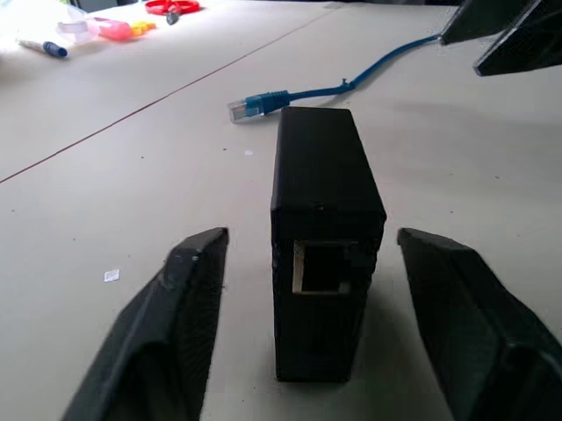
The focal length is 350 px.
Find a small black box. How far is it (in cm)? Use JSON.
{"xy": [322, 232], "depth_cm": 7.6}
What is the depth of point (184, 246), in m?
0.082
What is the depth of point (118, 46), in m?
0.414
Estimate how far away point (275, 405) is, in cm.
8.9
